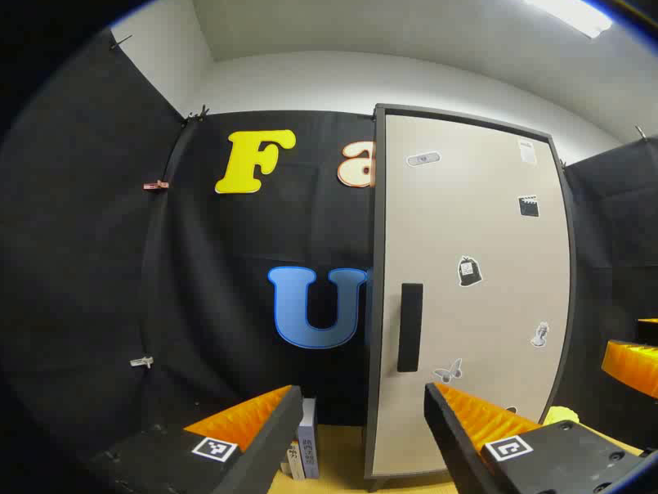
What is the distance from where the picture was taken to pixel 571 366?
2.244 ft

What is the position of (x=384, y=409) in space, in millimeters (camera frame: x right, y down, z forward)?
(83, 302, 345)

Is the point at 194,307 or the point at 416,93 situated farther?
the point at 416,93

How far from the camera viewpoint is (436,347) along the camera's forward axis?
0.349 m

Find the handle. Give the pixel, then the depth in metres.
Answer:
(409, 328), 0.334 metres

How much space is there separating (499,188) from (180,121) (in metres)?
1.174

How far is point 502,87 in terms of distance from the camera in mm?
1108

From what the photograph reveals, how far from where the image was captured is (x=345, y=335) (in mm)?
793

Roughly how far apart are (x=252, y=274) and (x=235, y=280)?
0.064m

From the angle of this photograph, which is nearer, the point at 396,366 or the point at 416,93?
the point at 396,366

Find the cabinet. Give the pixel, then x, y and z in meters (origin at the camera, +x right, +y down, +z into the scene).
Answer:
(471, 294), at (0.218, 0.081, 0.353)

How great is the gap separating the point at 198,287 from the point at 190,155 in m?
0.570

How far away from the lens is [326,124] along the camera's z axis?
37.93 inches

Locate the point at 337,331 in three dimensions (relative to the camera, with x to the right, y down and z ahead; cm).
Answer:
(2.2, 30.7, 79.7)

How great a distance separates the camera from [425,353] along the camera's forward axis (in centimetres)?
35.0

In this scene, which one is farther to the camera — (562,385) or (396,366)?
(562,385)

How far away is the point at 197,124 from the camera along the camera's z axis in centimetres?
90.6

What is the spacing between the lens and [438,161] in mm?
389

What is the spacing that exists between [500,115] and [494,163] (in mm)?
1158
